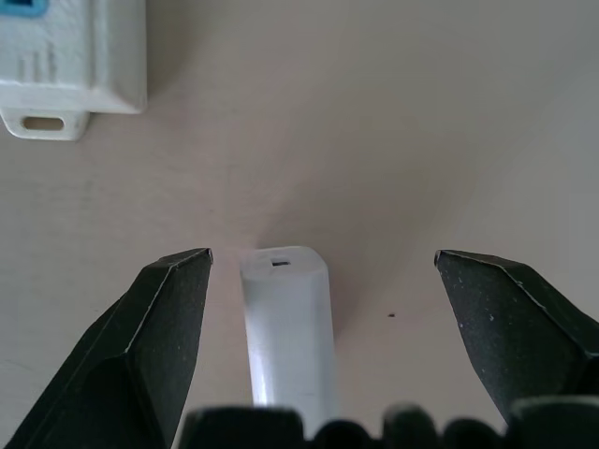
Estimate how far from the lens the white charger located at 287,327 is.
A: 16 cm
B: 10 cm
B: 10 cm
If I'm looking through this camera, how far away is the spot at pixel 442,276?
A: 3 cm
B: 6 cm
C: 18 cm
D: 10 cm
D: 10 cm
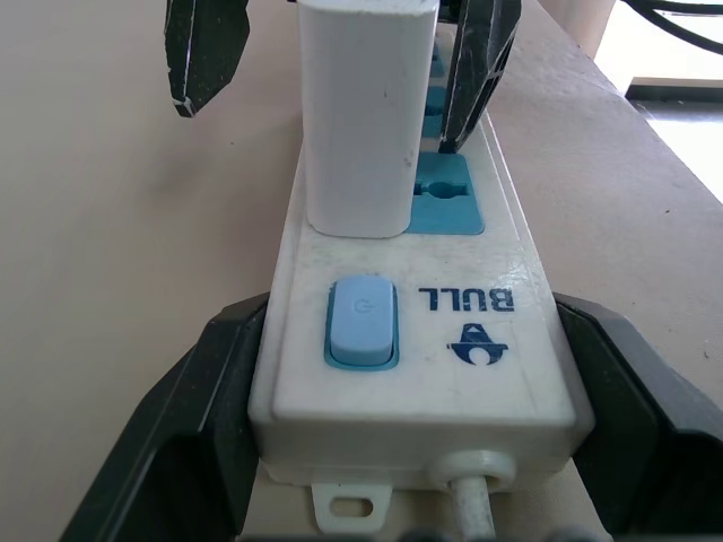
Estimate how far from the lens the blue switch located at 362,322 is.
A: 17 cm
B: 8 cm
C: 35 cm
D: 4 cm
B: 8 cm
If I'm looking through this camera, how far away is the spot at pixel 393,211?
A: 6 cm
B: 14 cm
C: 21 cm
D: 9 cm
D: 9 cm
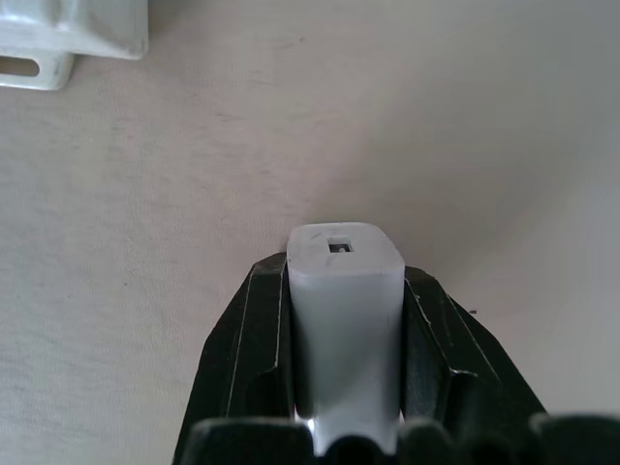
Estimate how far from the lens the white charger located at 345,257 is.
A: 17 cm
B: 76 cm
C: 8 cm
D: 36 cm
C: 8 cm
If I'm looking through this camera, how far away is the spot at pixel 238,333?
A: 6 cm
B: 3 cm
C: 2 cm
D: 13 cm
A: 6 cm
